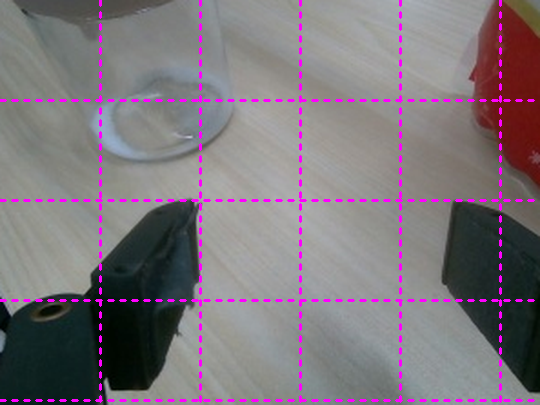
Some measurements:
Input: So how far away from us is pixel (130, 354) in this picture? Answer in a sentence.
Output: Pixel (130, 354) sits about 2.7 in away.
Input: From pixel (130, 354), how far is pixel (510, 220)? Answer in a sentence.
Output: I'd say 3.2 in.
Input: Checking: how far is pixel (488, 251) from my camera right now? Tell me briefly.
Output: 3.2 in.
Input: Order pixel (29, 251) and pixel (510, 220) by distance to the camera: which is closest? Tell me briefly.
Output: Pixel (510, 220).
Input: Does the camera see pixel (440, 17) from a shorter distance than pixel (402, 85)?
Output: Nope
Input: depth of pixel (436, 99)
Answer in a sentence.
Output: It's 8.3 in away.
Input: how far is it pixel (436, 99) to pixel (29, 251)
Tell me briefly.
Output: Straight line: 8.4 in.
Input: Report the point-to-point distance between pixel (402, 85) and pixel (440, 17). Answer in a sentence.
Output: I'd say 3.4 in.
